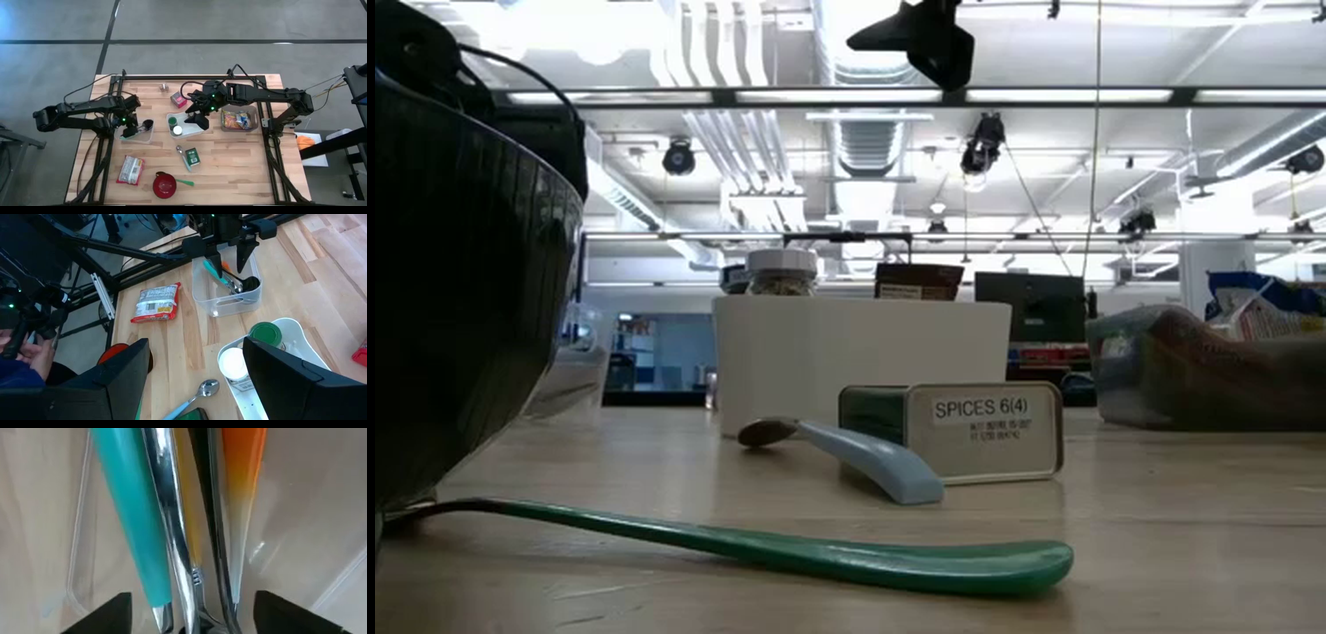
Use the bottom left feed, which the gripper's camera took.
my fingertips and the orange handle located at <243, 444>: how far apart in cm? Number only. 5.6
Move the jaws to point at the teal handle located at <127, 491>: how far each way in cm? left by 2.1, up by 4.1
